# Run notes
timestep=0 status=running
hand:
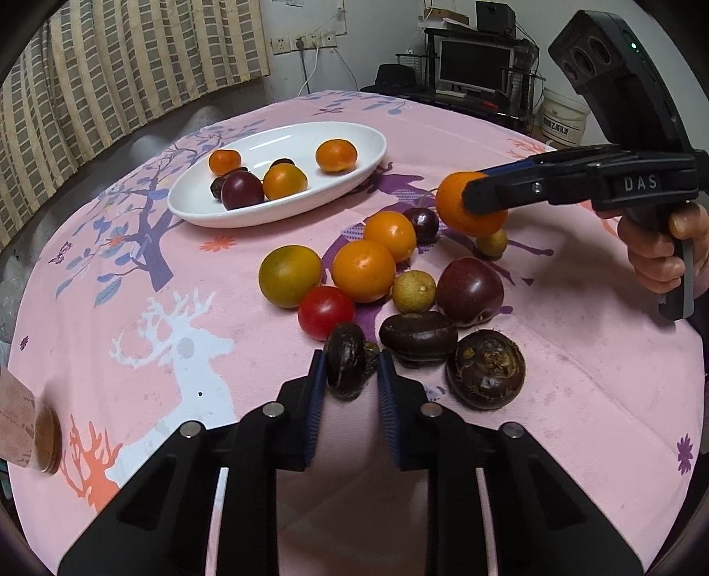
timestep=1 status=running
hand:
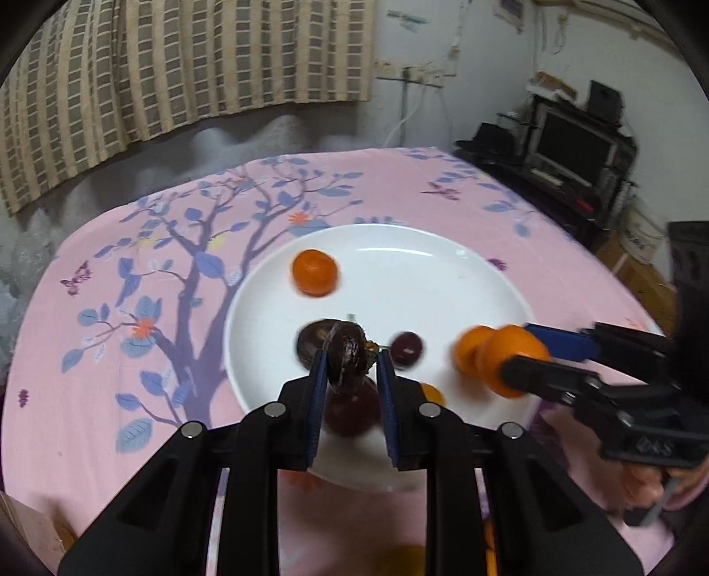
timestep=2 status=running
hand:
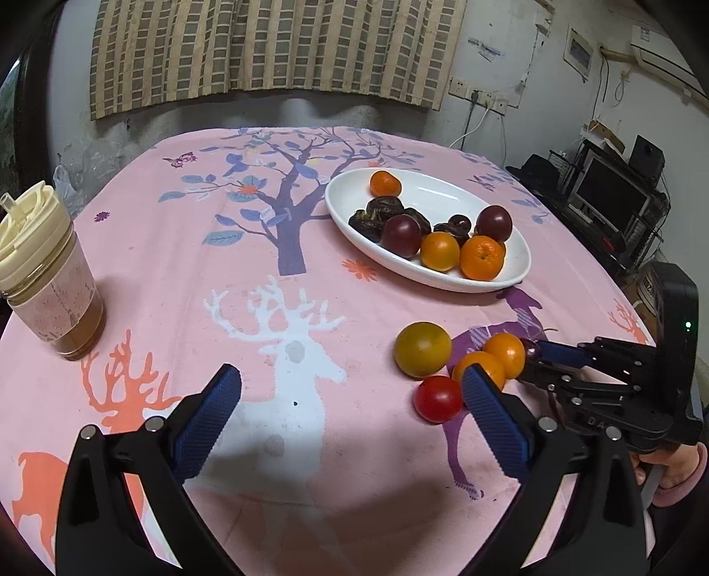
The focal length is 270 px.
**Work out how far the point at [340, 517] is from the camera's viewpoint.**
approx. 4.3 in

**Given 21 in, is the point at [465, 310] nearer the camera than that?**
yes

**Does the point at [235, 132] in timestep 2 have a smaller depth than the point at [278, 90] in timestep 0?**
yes

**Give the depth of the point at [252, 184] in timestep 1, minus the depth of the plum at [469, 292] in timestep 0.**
10.9 in

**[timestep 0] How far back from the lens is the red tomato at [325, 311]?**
approx. 5.5 in

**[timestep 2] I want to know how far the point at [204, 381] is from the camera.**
approx. 5.9 in

